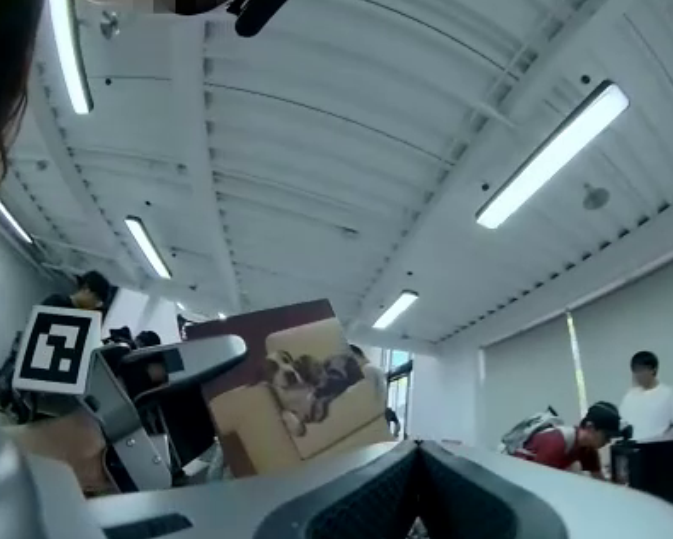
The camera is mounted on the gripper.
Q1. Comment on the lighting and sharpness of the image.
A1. Long ceiling lights brighten the room, but the image is somewhat soft and distorted by a wide-angle lens.

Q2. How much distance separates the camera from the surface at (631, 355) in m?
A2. 1.33 meters

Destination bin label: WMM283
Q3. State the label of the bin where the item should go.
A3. WMM283

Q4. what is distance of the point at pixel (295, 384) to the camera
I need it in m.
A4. 0.24 meters

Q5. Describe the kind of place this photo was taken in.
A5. A large indoor room or workshop

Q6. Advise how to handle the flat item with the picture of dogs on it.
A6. Grip it gently by its edges so that the printed picture isn't bent or scratched.

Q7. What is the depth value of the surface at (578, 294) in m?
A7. 1.99 meters

